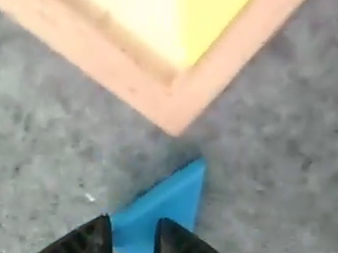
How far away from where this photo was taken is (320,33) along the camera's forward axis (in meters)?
0.112

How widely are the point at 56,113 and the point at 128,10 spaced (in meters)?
0.033

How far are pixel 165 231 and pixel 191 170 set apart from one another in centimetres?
1.7

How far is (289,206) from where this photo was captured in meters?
0.130

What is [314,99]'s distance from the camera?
118 millimetres

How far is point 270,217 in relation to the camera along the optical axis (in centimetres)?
13.1

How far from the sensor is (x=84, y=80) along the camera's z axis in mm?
113

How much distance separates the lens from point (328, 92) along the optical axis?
0.386 feet

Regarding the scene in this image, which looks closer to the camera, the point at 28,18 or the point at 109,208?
the point at 28,18

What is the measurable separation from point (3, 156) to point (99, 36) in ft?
0.148

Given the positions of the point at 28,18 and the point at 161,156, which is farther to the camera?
the point at 161,156

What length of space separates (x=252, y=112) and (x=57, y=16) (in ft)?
0.175

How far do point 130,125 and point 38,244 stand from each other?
4.7 centimetres

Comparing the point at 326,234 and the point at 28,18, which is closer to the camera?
the point at 28,18

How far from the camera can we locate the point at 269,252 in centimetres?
13.6

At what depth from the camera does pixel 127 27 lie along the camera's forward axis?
0.105m

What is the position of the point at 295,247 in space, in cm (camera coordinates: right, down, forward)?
(3.7, 3.6, 13.5)

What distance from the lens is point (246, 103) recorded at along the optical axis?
118mm

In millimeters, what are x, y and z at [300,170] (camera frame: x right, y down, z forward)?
(35, 12, 126)

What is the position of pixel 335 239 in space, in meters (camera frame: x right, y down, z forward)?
(0.048, 0.033, 0.134)
